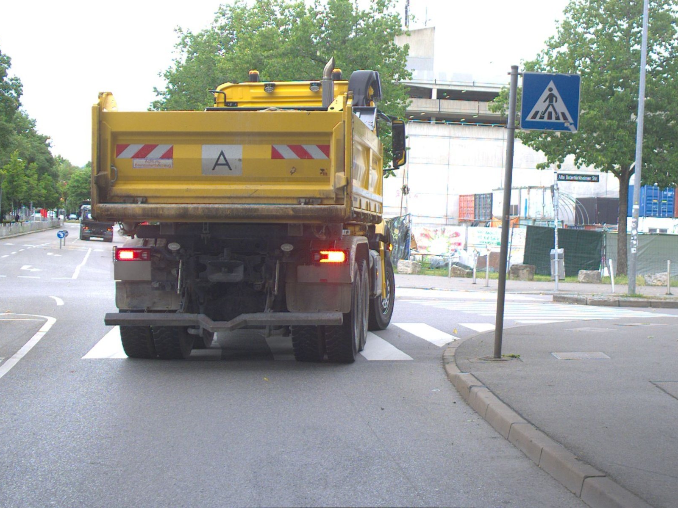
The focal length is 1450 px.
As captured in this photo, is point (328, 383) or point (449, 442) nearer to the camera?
point (449, 442)

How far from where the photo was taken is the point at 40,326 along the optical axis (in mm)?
19675

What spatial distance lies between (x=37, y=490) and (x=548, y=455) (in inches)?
119

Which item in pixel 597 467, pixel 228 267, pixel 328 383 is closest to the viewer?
pixel 597 467

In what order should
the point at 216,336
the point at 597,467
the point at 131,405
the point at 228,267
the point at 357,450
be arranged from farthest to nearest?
the point at 216,336 → the point at 228,267 → the point at 131,405 → the point at 357,450 → the point at 597,467

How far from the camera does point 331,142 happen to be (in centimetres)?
1391

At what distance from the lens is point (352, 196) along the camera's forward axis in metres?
13.8

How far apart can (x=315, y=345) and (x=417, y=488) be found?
6673 millimetres

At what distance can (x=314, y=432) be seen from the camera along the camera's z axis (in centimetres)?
1023

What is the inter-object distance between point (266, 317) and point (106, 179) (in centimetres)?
228

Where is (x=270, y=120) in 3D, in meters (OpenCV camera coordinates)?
(-0.88, -1.73, 18.88)

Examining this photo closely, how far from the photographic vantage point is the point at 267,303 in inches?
593

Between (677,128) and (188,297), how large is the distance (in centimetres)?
3360

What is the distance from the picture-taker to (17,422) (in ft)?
34.4

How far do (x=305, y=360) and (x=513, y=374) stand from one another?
2.85 m

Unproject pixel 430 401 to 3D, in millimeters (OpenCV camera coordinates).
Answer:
(754, 1207, 11925)

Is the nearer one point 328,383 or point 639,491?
point 639,491

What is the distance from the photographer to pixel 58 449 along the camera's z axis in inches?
363

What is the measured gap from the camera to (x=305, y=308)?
1460 centimetres

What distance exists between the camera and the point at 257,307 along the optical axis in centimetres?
1510

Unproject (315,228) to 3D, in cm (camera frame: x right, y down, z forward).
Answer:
(-23, -25, 1447)

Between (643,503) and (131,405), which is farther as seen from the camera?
(131,405)

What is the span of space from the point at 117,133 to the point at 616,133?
32.5m
